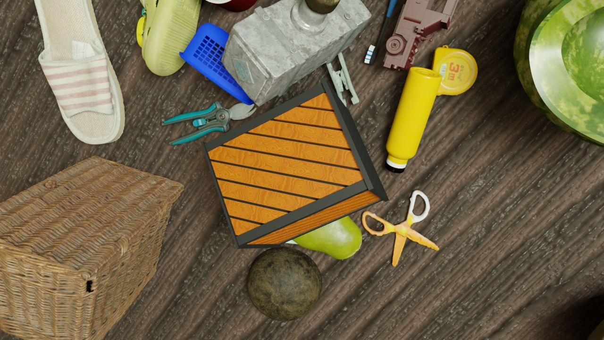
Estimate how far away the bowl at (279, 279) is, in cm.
67.7
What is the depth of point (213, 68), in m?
0.559
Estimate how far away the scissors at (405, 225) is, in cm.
65.0
